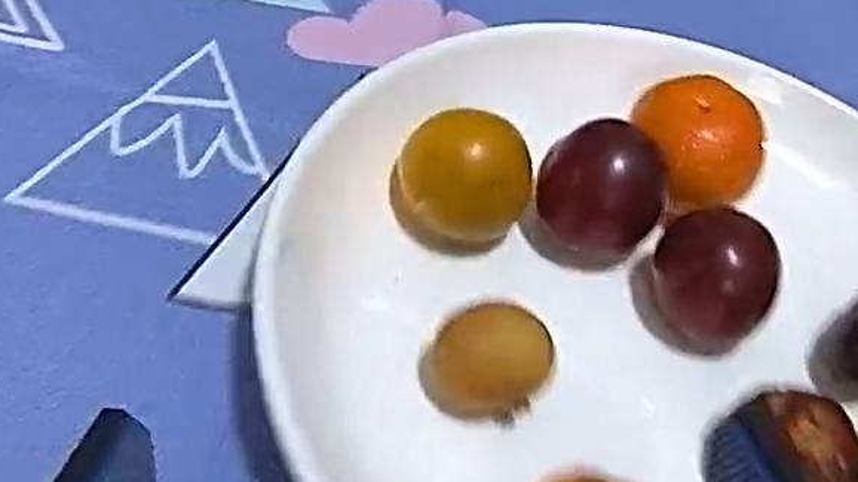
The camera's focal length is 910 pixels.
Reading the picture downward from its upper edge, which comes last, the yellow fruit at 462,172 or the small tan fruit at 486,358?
the small tan fruit

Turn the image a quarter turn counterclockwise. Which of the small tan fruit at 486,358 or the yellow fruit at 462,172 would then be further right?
the small tan fruit

